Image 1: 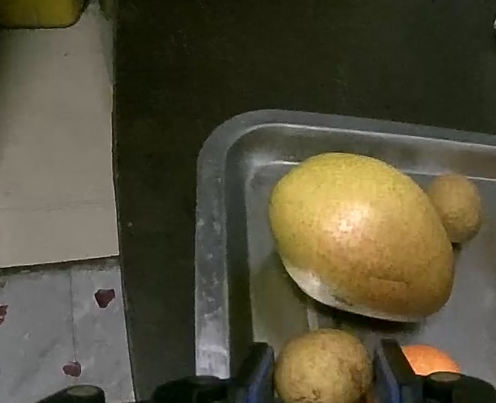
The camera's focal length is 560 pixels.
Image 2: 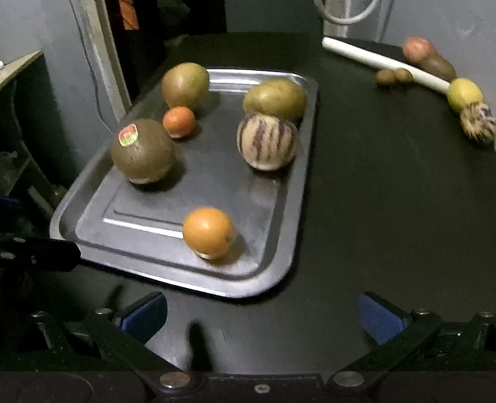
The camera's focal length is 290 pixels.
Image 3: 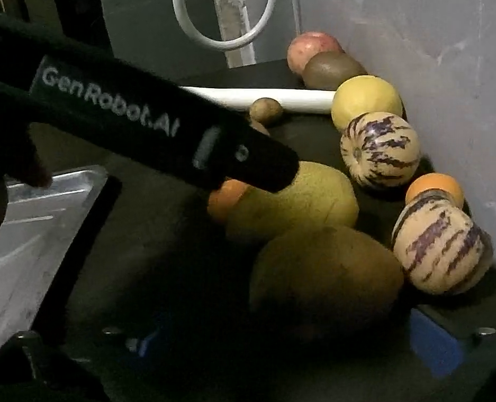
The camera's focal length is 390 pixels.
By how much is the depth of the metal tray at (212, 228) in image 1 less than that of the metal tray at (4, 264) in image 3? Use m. 0.070 m
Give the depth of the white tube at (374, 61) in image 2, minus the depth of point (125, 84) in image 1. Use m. 0.120 m
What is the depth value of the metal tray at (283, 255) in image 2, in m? 0.193 m
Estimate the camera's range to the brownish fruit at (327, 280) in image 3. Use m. 0.152 m
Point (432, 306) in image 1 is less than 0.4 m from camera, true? yes
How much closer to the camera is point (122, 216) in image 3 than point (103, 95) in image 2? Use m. 0.635 m
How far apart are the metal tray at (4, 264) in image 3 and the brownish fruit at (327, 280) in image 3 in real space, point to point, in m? 0.270 m
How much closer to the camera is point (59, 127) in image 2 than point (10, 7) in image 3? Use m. 0.214 m
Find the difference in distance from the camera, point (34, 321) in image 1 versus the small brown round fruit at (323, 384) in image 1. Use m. 0.840 m
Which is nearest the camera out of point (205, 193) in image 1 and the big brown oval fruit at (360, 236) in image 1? the big brown oval fruit at (360, 236) in image 1
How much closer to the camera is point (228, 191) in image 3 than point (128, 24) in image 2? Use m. 1.100 m
